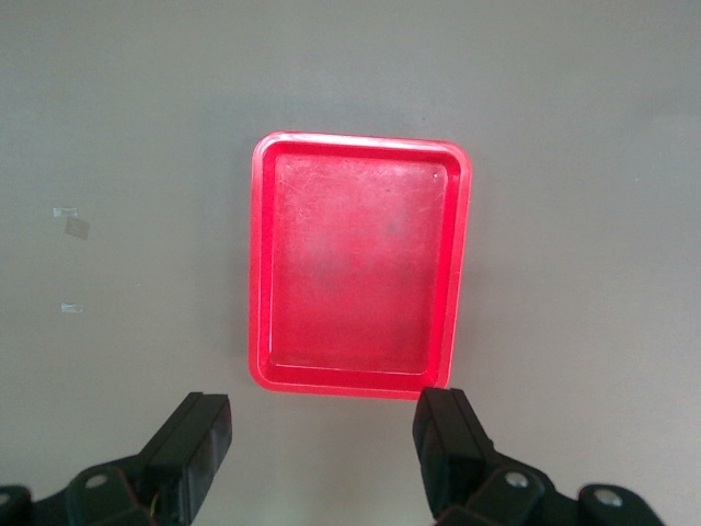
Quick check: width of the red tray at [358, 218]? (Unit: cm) Around 26.0 cm across.
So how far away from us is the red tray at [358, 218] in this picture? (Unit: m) 0.544 m or so.
